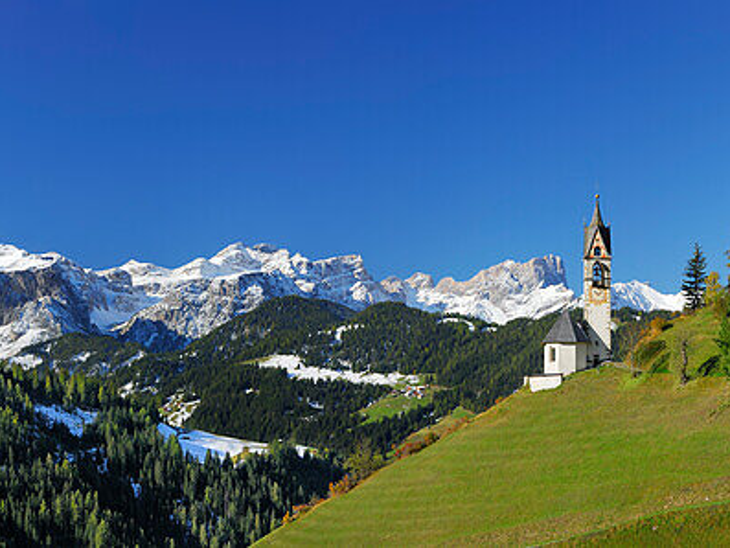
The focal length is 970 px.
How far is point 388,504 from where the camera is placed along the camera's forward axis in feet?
229

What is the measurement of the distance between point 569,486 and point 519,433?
1579 cm

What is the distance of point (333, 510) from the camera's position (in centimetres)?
7446

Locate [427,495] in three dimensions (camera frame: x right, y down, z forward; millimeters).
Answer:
(4929, 15768, 68689)

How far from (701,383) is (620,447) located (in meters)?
12.0

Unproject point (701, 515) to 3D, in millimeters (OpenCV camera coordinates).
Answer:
(18351, 12974, 50184)

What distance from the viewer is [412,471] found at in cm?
7693

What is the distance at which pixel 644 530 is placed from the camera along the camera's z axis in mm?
51217

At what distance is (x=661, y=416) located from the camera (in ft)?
228

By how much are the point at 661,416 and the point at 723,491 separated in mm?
17394

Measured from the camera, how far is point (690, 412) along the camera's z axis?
67863mm

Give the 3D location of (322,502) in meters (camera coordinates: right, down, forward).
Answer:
(-2.89, 18.82, 80.29)

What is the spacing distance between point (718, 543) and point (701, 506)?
382cm

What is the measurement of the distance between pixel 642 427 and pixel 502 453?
11.0 metres

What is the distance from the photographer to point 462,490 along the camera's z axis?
222ft

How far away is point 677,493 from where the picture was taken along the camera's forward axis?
54386 mm

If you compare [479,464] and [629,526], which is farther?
[479,464]

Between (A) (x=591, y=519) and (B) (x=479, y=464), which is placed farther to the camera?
(B) (x=479, y=464)

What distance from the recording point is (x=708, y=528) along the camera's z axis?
49.0m

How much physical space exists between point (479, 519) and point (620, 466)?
10222 mm
